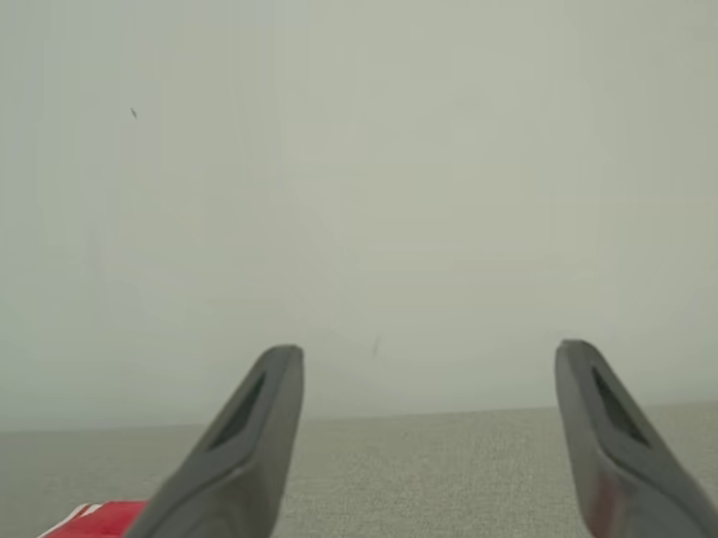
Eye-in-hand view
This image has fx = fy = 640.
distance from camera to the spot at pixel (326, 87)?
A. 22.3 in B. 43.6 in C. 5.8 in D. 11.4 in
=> A.
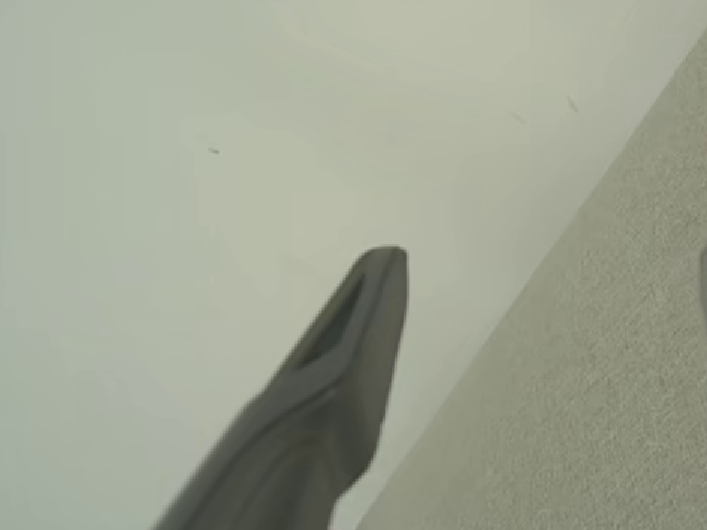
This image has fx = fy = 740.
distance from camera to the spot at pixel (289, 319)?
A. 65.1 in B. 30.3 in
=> B.
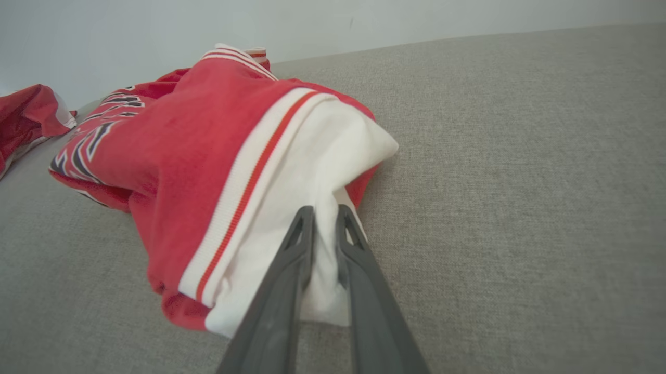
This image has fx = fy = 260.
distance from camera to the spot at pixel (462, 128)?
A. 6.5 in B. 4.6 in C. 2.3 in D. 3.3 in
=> A.
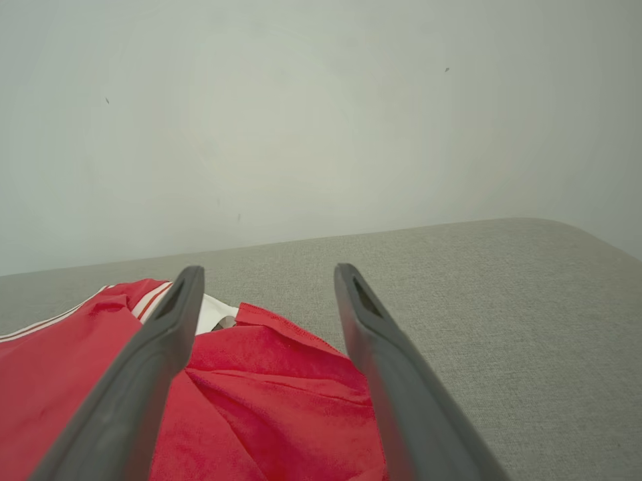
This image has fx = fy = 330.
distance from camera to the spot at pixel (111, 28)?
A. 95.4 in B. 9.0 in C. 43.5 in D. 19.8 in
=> D.
